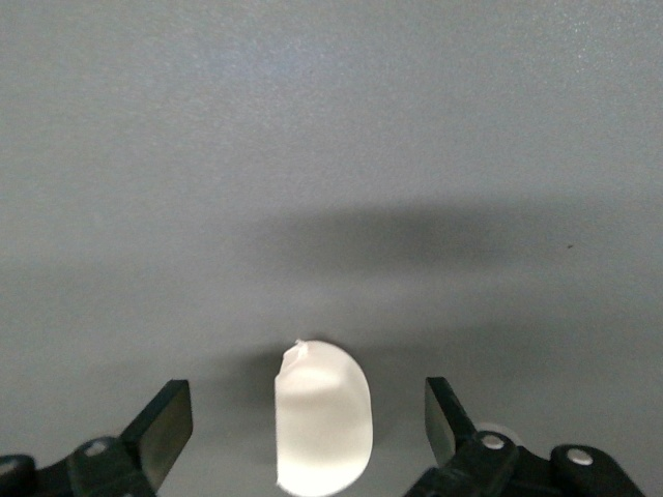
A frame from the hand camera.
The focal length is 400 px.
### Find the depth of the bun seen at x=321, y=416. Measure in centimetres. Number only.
18

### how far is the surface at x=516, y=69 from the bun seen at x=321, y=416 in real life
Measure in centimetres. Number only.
17

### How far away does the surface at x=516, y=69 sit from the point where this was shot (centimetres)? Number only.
17

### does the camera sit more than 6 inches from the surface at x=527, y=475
No.

